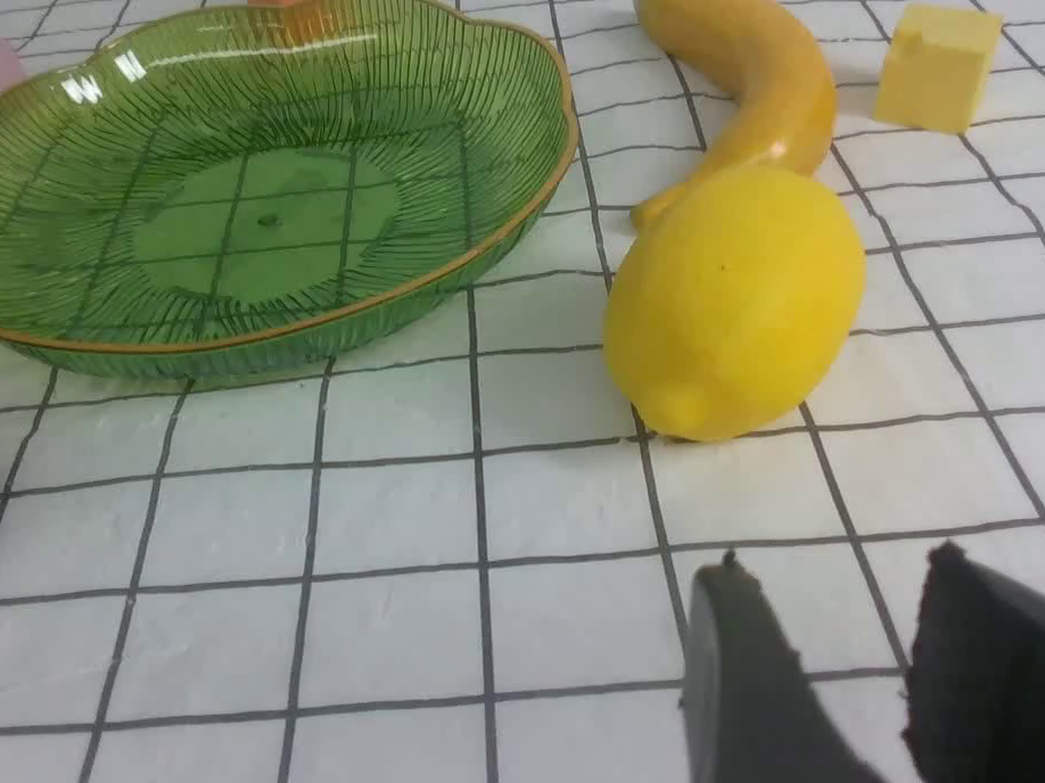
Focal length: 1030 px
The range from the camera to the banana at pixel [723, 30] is 16.5 inches.
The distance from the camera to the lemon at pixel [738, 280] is 10.1 inches.
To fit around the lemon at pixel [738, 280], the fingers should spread 2.9 inches.
